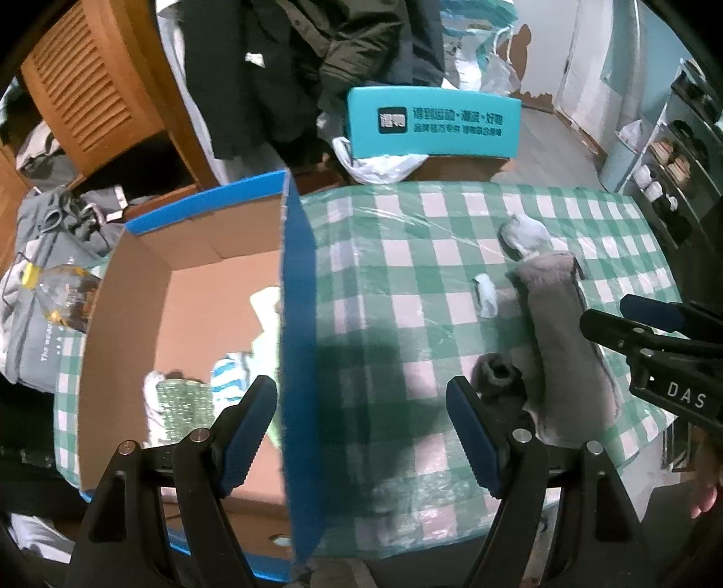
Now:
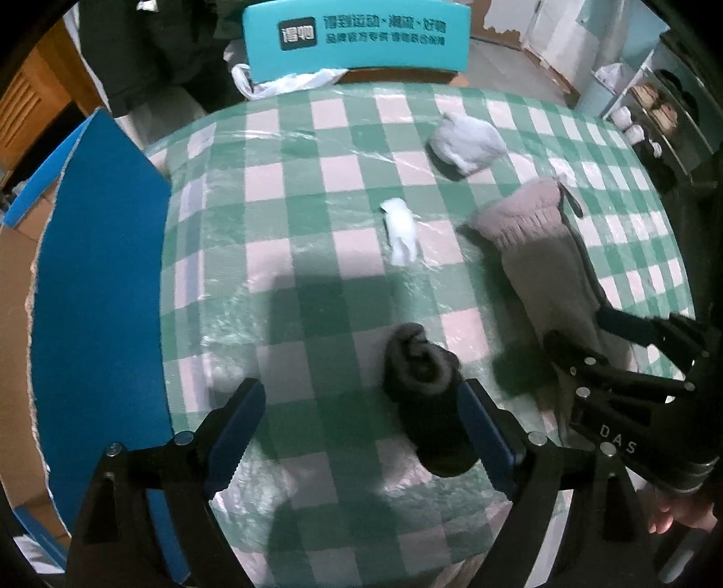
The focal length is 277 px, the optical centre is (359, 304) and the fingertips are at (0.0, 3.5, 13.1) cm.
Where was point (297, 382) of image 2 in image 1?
[426, 386]
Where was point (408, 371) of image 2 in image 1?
[493, 374]
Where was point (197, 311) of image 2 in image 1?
[360, 337]
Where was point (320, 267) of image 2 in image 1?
[439, 315]
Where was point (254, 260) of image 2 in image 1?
[397, 306]
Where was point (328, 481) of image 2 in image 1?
[442, 453]
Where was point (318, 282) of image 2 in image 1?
[438, 324]
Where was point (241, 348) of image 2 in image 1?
[393, 363]
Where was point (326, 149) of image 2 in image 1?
[435, 233]
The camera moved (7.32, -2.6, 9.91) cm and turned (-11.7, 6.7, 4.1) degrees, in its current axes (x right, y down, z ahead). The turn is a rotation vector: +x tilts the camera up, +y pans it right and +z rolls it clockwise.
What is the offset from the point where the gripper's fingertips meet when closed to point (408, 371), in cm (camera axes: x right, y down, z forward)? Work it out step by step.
Same point in image 1: (493, 374)
Lens distortion: too large to triangulate
Depth by eye ≈ 13.6 cm
Right of the camera = (x - centre x) * depth / focal length = (408 - 359) * 13.6 / 277 = 2.4 cm
Down from the camera = (y - centre y) * depth / focal length = (371 - 304) * 13.6 / 277 = 3.3 cm
From the fingertips = (right, down, depth) - fingertips = (2.4, 3.3, 13.6) - (0.0, 3.5, 13.1) = (2.4, -0.2, 0.5) cm
Between the fingers? maybe
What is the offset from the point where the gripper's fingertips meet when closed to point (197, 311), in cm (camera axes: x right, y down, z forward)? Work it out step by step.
Same point in image 1: (360, 337)
Lens distortion: too large to triangulate
Depth by eye ≈ 15.6 cm
Right of the camera ≈ -10.4 cm
Down from the camera ≈ 0.5 cm
From the fingertips = (right, down, depth) - fingertips = (-10.4, 0.5, 15.6) - (0.0, 3.5, 13.1) = (-10.4, -3.0, 2.5) cm
Between the fingers? no
